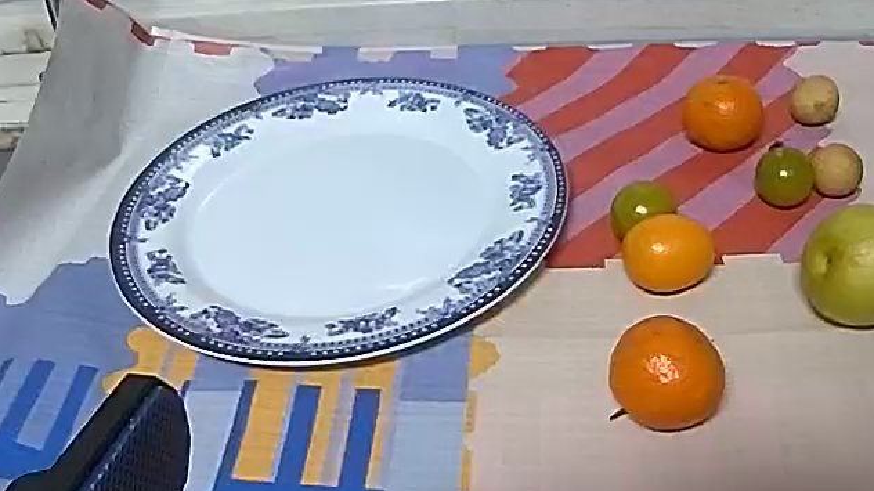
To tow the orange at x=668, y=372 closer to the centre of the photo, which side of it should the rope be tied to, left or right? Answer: left
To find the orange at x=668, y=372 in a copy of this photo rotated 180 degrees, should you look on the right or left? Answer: left
